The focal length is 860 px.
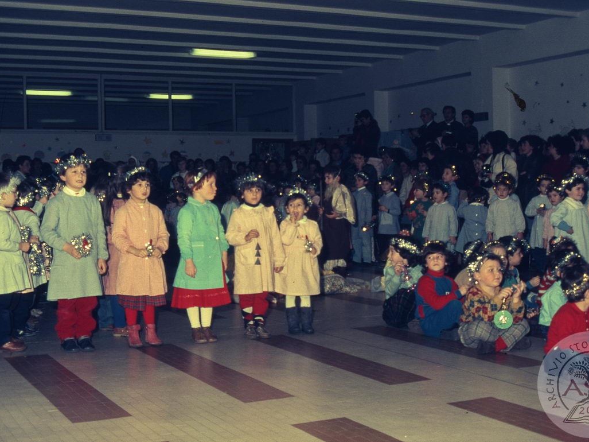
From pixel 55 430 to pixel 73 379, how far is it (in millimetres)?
1440

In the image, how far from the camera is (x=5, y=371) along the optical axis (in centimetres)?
720

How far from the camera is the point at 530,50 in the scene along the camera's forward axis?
15.7 metres

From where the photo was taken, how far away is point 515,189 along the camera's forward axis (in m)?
12.8

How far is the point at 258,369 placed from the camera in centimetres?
710

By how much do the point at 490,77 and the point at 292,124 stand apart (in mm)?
8896

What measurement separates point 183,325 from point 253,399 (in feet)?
11.5

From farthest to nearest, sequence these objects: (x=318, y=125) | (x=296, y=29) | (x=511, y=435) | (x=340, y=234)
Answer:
(x=318, y=125) → (x=296, y=29) → (x=340, y=234) → (x=511, y=435)

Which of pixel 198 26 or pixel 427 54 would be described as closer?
pixel 198 26

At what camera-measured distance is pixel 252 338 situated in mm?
8528

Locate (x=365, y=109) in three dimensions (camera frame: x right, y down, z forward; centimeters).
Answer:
(150, -234, 1813)

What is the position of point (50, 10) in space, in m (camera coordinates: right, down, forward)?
(-3.94, -3.39, 13.89)

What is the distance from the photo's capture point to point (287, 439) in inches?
202

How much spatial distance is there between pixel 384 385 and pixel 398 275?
2.88m

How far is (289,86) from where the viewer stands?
80.7 feet

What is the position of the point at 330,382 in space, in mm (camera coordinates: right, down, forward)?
(279, 1243, 6638)

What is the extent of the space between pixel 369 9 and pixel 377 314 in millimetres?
6149

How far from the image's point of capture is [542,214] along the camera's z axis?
1167 cm

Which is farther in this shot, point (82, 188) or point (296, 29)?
point (296, 29)

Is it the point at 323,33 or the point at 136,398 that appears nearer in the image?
the point at 136,398

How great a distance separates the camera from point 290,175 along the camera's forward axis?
17.3m

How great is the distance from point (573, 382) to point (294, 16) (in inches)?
390

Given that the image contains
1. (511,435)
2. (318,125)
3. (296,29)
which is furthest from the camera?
(318,125)
